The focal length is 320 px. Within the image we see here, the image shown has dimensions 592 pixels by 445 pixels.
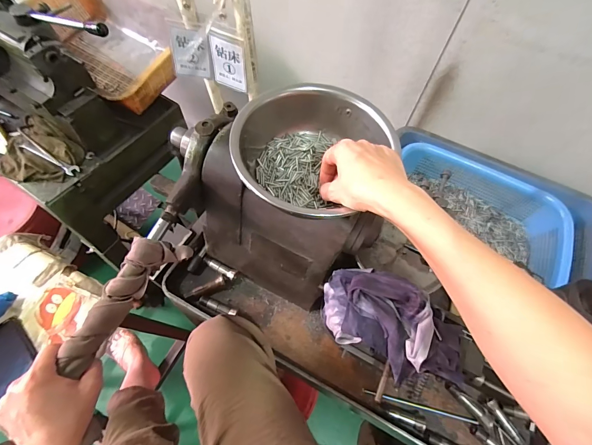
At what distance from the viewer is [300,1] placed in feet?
2.397

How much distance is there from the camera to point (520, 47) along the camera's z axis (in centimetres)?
56.4

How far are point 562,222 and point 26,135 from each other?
42.92 inches

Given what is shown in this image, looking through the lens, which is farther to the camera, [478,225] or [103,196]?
[103,196]

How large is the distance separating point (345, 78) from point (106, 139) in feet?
1.964

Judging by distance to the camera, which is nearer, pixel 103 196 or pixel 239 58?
pixel 239 58

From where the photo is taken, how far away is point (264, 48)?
0.849m

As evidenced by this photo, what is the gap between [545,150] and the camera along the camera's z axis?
666 mm

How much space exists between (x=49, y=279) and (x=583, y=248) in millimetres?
992

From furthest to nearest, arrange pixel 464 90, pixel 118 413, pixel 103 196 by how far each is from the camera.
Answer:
pixel 103 196
pixel 464 90
pixel 118 413

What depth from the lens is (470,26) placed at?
57.9 cm

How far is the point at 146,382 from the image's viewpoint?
83.3 centimetres

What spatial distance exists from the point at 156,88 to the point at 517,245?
0.877 meters

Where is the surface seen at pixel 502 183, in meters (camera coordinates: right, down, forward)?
(0.411, -0.078, 0.636)

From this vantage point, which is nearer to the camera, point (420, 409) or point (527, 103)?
point (420, 409)

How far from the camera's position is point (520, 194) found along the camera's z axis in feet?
2.091

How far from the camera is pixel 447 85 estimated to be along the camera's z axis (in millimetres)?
681

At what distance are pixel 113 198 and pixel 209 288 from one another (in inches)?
15.10

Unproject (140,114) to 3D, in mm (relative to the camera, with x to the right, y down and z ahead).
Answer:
(-382, -266, 786)

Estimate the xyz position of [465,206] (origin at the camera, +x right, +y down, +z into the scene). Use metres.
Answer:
(0.349, -0.032, 0.661)

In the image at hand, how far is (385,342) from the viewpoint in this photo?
366mm

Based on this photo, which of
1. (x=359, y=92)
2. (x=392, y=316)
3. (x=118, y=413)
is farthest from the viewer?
(x=359, y=92)

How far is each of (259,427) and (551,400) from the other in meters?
0.301
